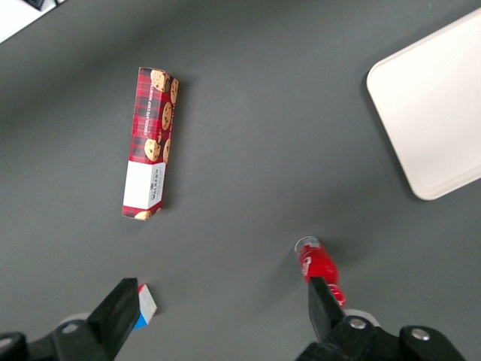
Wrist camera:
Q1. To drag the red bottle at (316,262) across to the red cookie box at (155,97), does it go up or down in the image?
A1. up

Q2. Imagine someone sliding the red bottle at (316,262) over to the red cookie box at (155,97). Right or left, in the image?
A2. left

